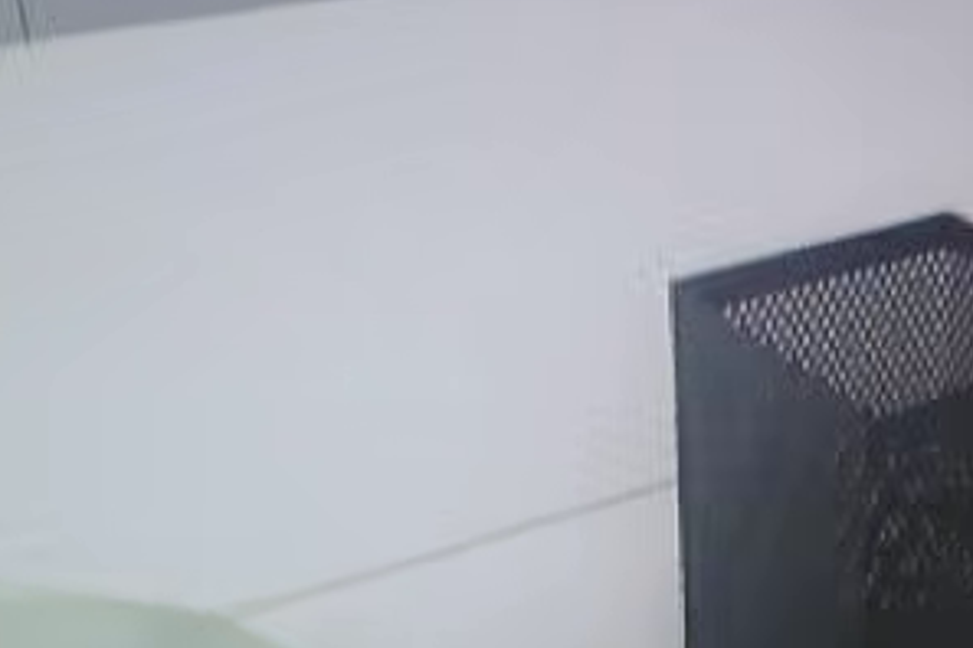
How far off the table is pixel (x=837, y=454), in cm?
Around 9.5 centimeters.
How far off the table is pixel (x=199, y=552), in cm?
Around 0.0 centimeters.
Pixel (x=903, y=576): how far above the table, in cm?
Around 7.0 centimeters.
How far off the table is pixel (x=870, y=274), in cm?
Around 9.6 centimeters.
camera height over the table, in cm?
Around 23.6 centimeters.
